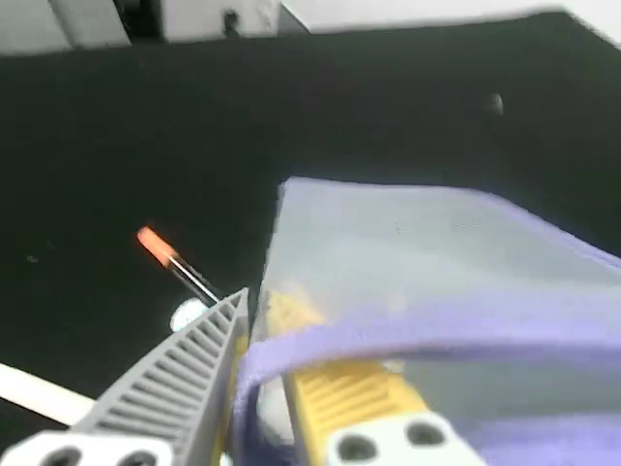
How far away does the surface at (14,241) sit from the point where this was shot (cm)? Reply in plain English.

The surface at (14,241) has a depth from the camera of 26.7 cm.

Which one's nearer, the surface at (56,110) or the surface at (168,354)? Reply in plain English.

Of the surface at (56,110) and the surface at (168,354), the lower depth value goes to the surface at (168,354).

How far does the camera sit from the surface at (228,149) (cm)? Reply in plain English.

The range from the camera to the surface at (228,149) is 35.1 cm.

